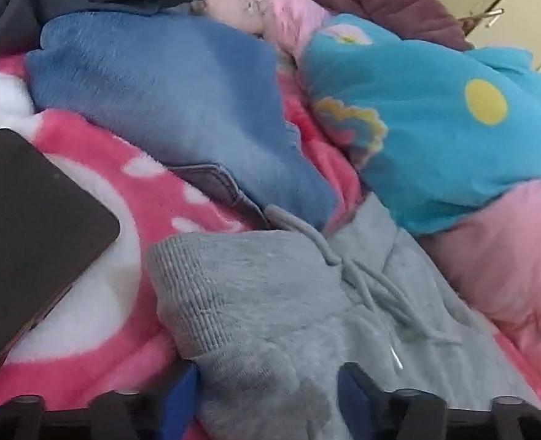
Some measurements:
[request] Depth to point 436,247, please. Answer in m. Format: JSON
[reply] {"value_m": 0.465}
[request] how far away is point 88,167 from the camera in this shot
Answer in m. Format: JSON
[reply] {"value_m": 0.196}
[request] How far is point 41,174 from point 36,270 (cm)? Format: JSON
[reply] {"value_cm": 4.9}
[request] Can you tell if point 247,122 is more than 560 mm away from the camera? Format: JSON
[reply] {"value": false}
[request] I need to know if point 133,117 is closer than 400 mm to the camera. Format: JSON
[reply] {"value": true}
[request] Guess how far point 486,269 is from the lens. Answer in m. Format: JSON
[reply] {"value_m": 0.441}
